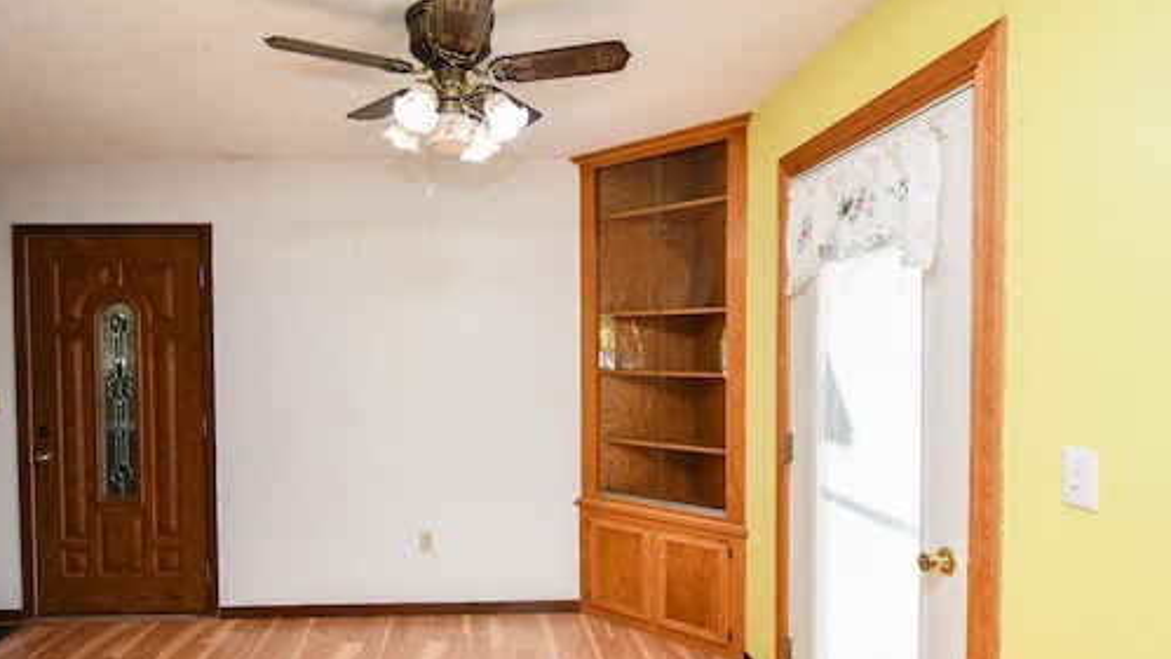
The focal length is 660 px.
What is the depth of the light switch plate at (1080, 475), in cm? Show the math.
Edges: (1080, 447), (1080, 510)
True size: about 12.4 cm
Size in pixels = 510 - 447 = 63 px
Distance from the camera = focal length * true size / size in pixels = 660 * 12.4 / 63 = 129.9 cm
